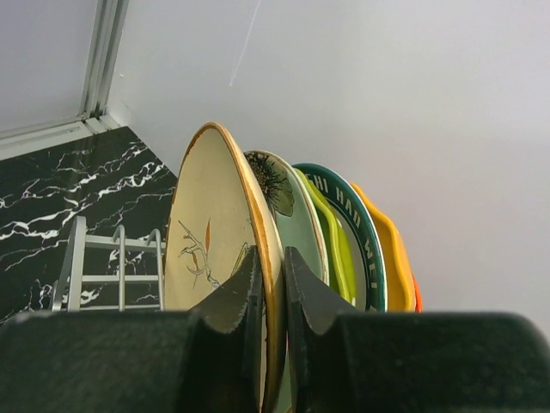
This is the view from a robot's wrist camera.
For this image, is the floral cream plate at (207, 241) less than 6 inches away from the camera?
no
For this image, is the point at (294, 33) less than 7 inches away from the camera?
no
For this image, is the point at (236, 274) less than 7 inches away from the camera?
yes
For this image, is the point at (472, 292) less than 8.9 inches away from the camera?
no
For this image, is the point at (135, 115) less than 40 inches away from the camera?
yes
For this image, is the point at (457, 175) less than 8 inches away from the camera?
no
